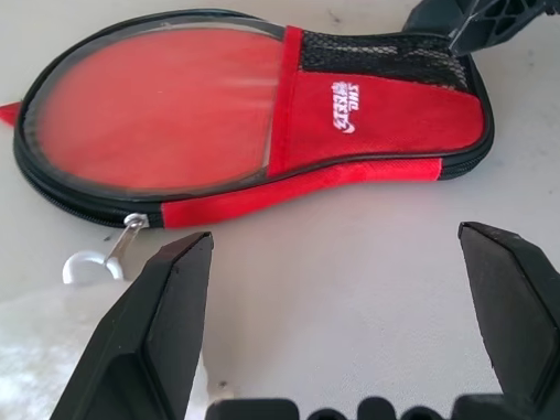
Camera-to-point at column 164, row 131 range?
26.5 cm
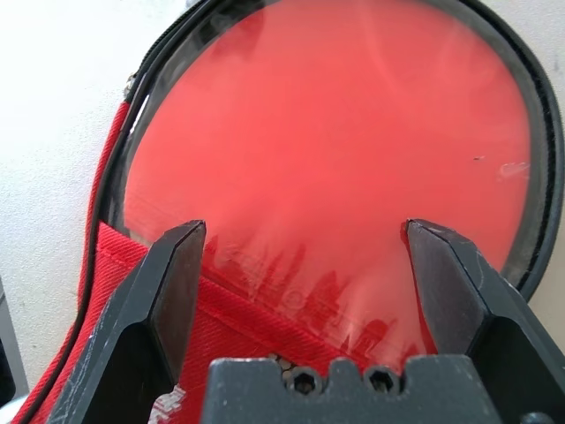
Camera-to-point at column 170, row 97 range?
15.3 cm
